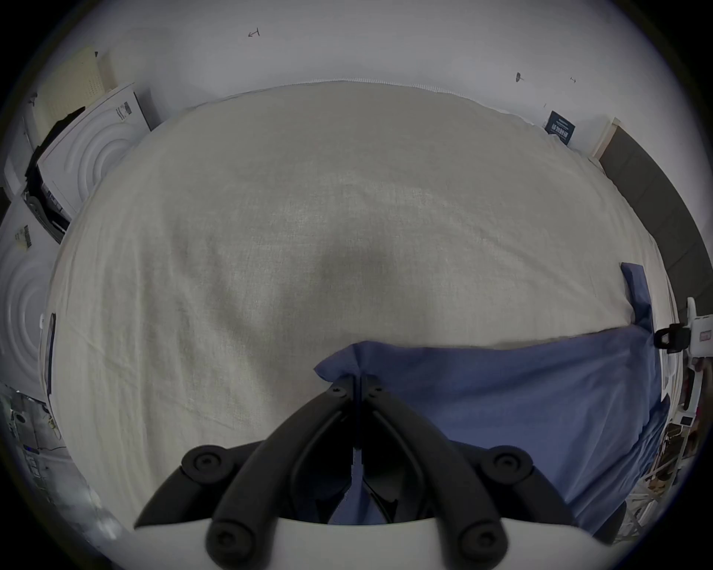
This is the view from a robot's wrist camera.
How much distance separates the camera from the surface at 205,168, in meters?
0.210m
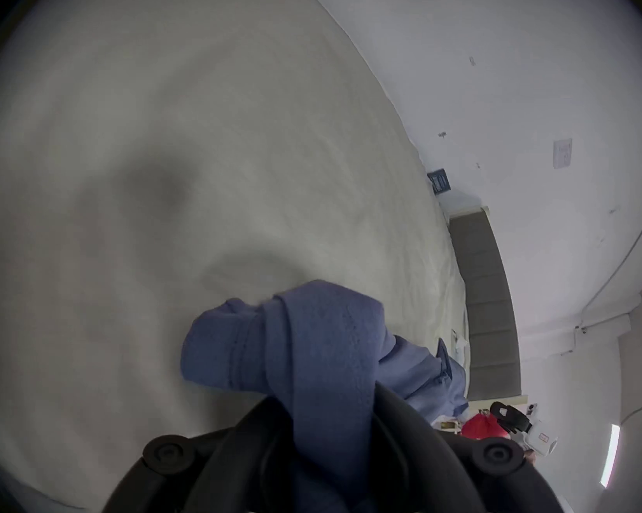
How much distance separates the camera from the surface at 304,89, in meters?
0.204m
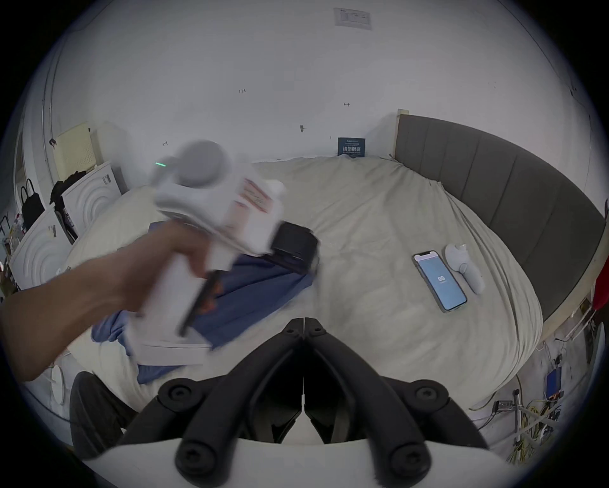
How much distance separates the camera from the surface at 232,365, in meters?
0.213m
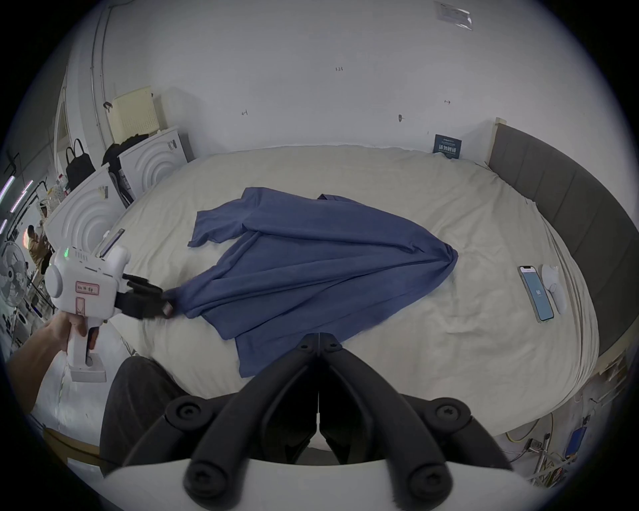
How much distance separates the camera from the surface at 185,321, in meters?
0.269m
